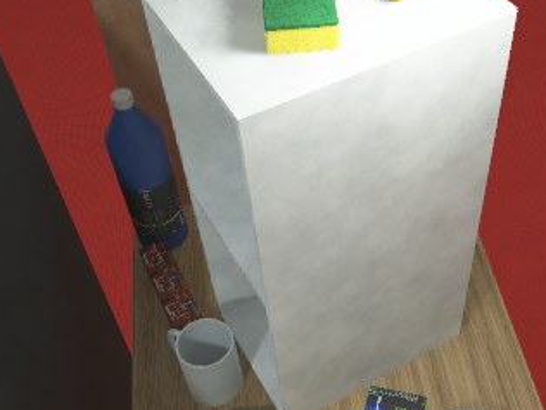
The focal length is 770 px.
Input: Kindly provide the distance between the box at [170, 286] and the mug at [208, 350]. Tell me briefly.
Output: Just about 0.14 m.
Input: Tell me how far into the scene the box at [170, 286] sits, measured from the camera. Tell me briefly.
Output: Approximately 1.25 m.
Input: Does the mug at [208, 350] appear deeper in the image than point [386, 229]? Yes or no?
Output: yes
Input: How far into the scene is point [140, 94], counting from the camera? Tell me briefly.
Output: About 1.53 m from the camera.
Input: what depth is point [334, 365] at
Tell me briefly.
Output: Maybe 1.05 m.
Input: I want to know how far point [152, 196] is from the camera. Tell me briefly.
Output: 1.25 m from the camera.
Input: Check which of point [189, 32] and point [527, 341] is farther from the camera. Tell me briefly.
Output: Point [527, 341] is further away.
